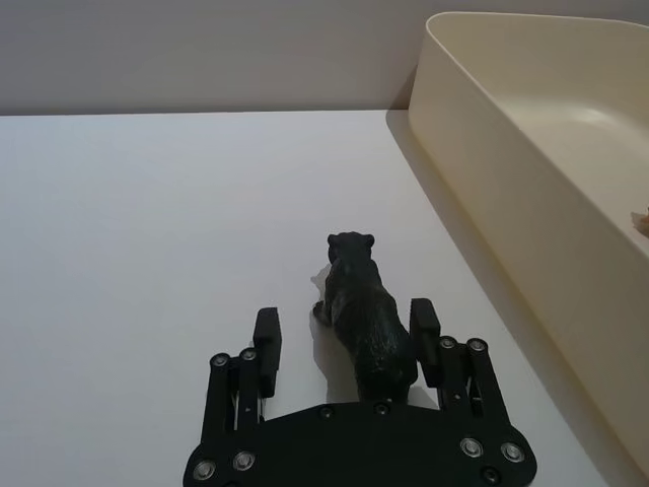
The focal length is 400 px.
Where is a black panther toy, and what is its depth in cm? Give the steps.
Location: (359, 308)
Opposite edges: (335, 330), (396, 308)
Size in pixels = √((396 − 335)² + (330 − 308)²) = 65 px
Real size ≈ 2.6 cm
Distance = focal length × real size ÷ size in pixels = 400 × 2.6 ÷ 65 = 16.0 cm
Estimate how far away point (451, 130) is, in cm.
25.4
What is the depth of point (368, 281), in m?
0.167
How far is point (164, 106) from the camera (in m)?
0.298
